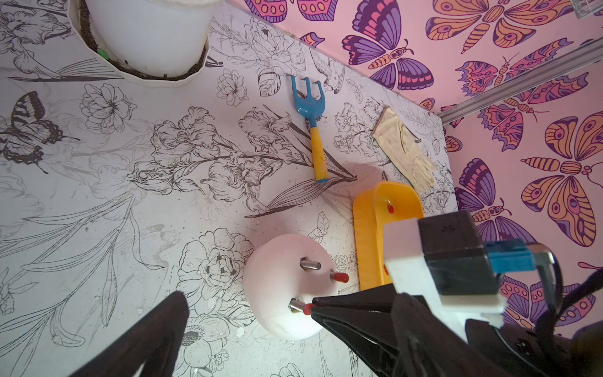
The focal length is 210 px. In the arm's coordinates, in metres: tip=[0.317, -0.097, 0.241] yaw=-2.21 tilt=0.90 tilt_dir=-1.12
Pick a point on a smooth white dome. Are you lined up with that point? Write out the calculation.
Smooth white dome: at (274, 283)
Going straight down, the gripper lands at: (205, 271)
Error right in the image ≈ 0.055 m
Error up in the image ≈ -0.007 m
Image right, in the arm's axes = (cos(yaw), sin(yaw)) = (cos(-2.21), sin(-2.21)) = (-0.597, -0.803)
Image up, in the arm's axes = (-sin(yaw), cos(yaw)) = (0.803, -0.597)
Move = error right × image right + error up × image up = 0.055 × (-0.597, -0.803) + (-0.007) × (0.803, -0.597) = (-0.038, -0.040) m
New position = tip + move = (0.317, -0.097) + (-0.038, -0.040) = (0.279, -0.137) m
Distance to move = √((-0.038)² + (-0.040)²) = 0.055 m
Lined up (within 0.02 m)? 0.055 ≥ 0.02, so no
